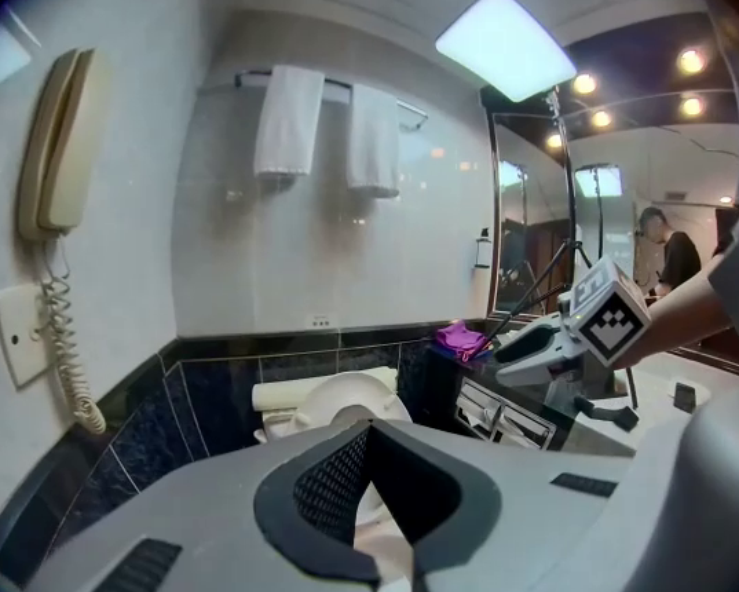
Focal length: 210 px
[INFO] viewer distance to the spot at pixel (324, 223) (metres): 0.568
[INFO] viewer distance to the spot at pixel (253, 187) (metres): 0.481
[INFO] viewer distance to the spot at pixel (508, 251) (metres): 0.918
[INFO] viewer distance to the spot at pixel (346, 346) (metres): 0.635
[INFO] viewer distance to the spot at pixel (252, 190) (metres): 0.480
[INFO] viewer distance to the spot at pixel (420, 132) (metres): 0.666
